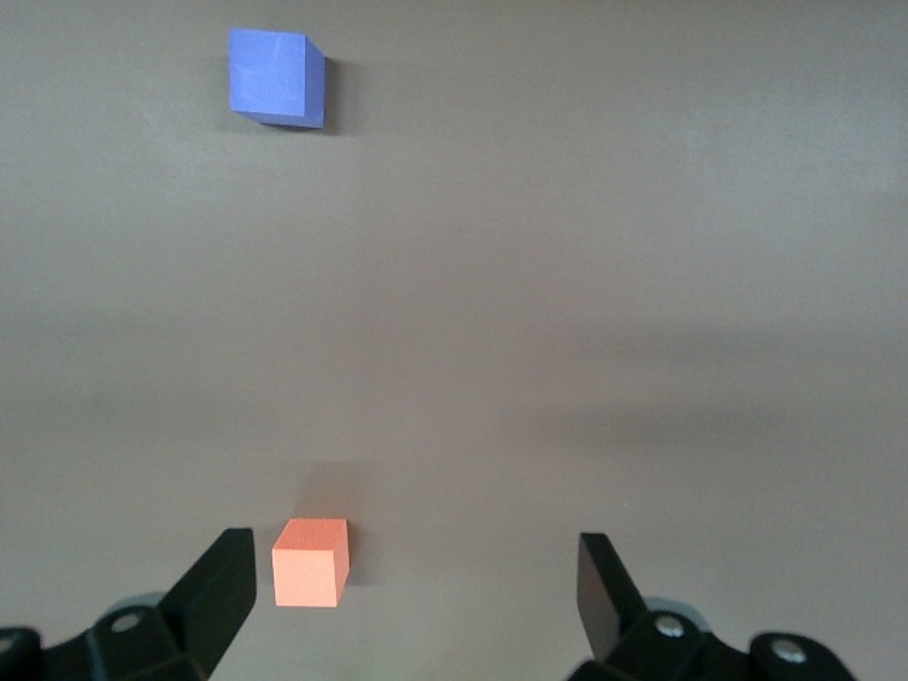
range to the purple block at (277, 74) - 16.8 inches
width of the orange block at (309, 563) in scene - 3.1 inches
